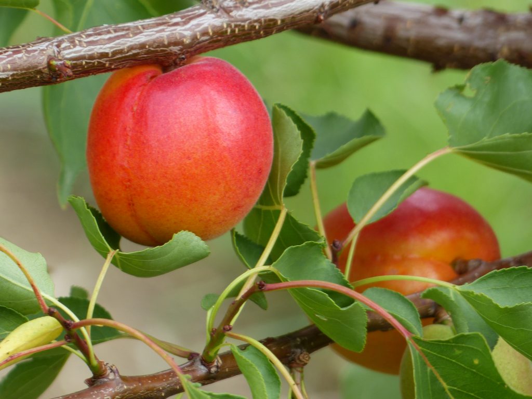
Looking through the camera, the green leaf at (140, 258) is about 252 mm away.
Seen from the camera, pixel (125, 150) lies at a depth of 254 mm.
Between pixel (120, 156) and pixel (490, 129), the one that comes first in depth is pixel (120, 156).
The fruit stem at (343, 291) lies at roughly 241 mm from the camera.
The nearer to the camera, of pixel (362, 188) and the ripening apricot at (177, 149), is the ripening apricot at (177, 149).
